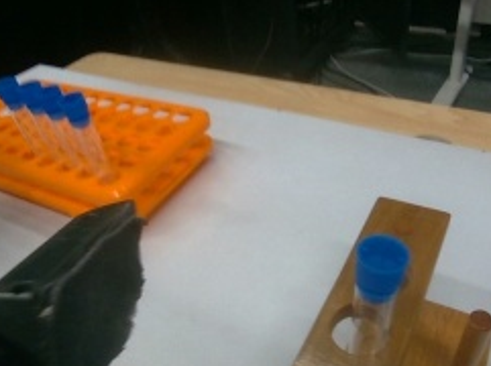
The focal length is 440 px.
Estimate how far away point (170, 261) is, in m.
0.318
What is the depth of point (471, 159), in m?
0.368
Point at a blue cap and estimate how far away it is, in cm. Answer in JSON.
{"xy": [382, 251], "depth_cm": 14.0}
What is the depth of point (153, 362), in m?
0.258
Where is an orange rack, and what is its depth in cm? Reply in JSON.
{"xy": [155, 141], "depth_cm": 35.6}
